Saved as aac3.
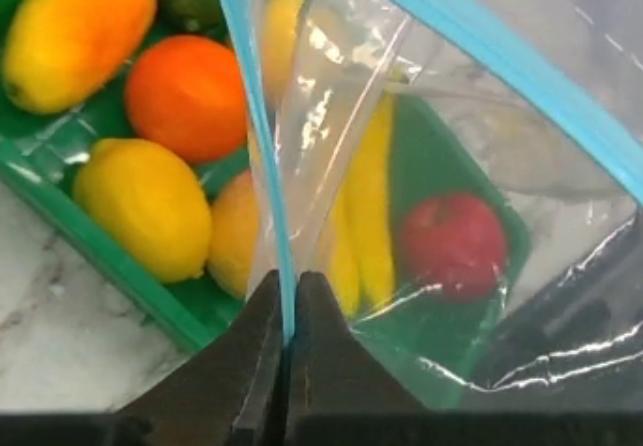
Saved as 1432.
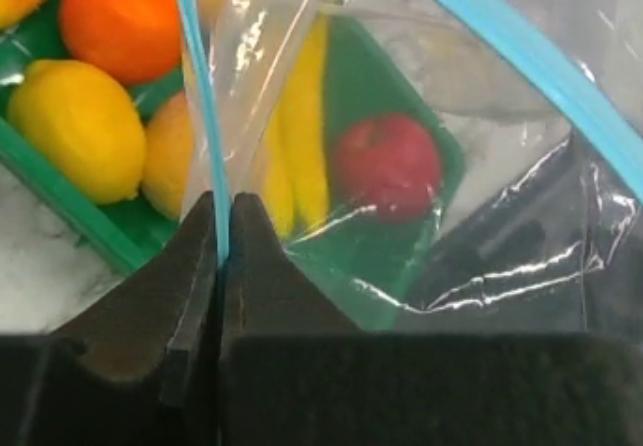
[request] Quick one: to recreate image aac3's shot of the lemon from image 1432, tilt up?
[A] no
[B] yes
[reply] B
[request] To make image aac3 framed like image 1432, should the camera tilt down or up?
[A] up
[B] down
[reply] B
